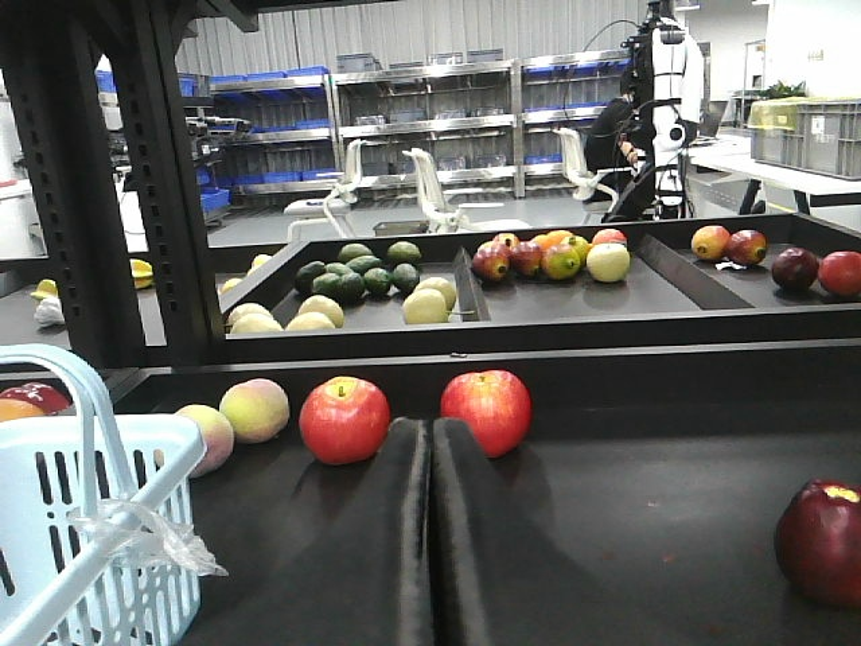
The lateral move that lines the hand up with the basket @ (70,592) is 17.8cm left.
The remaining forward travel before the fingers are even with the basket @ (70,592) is 16.5cm.
